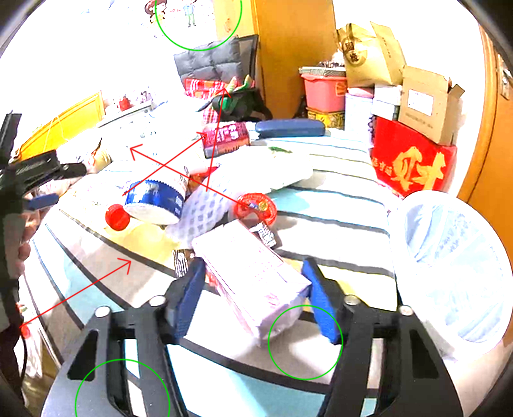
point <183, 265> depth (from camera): 160mm
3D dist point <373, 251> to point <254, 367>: 139mm
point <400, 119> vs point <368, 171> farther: point <400, 119>
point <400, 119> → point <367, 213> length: 735mm
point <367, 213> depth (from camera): 193mm
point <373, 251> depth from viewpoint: 154mm
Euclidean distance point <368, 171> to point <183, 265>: 276mm
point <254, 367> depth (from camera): 99mm
